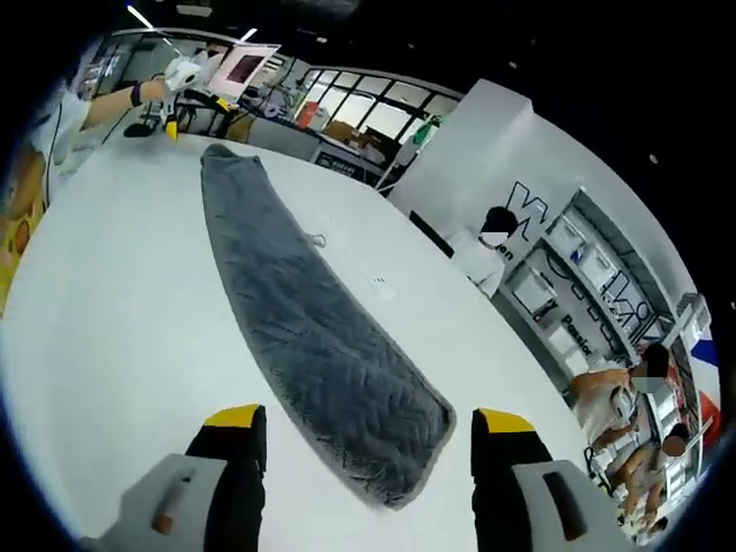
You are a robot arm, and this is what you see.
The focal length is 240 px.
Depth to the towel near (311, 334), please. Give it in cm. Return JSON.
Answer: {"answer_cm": 23.6}
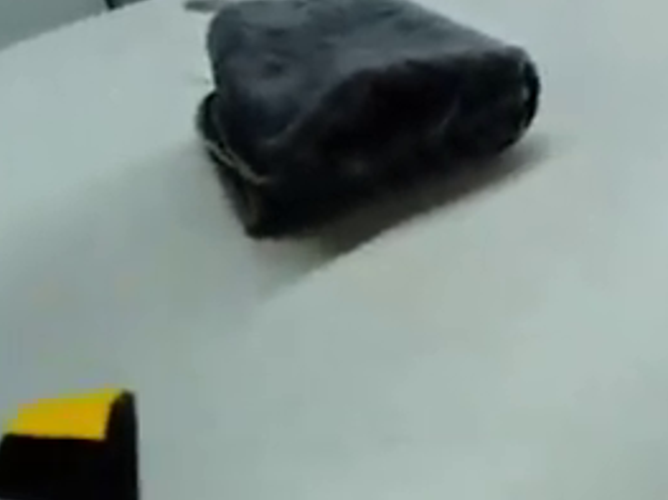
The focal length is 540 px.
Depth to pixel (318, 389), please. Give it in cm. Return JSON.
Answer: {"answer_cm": 20.6}
